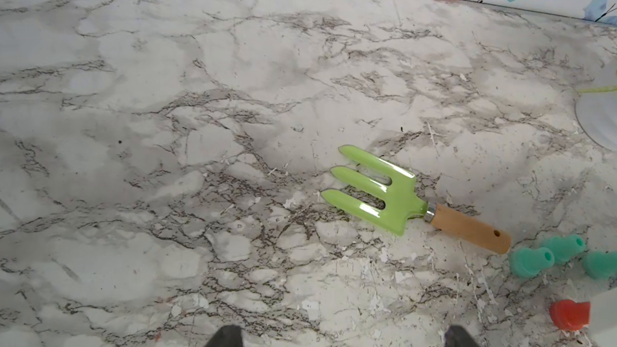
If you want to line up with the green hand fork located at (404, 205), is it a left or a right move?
right
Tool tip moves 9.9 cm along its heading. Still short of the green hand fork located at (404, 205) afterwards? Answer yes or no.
yes
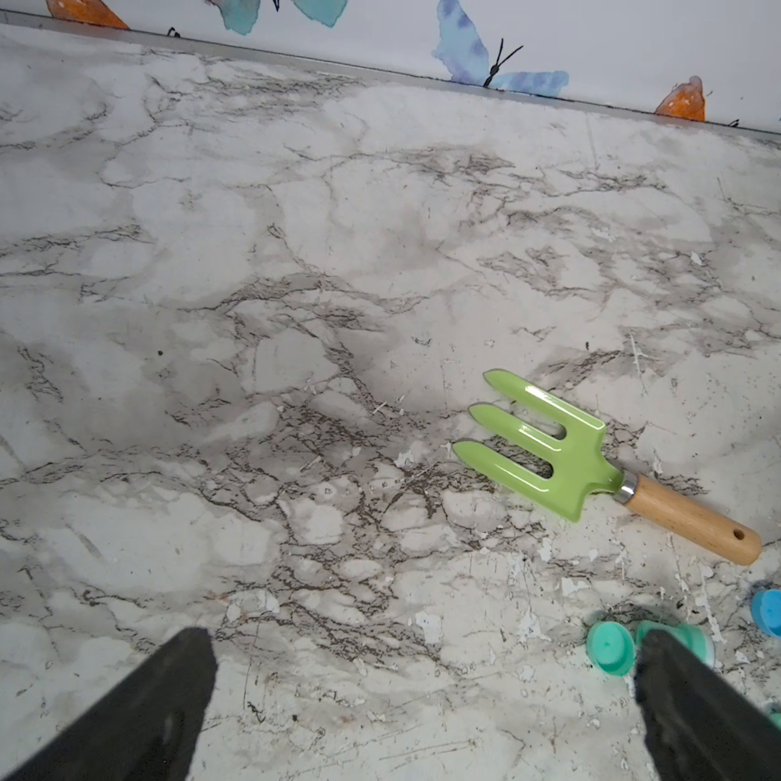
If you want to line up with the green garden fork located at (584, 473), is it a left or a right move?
right
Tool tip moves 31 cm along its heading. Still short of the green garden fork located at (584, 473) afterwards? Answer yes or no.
no
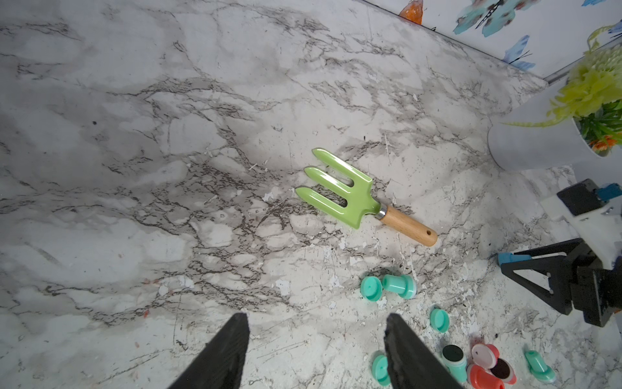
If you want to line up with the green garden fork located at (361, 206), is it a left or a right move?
right
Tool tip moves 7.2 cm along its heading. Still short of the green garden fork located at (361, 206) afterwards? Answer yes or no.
yes
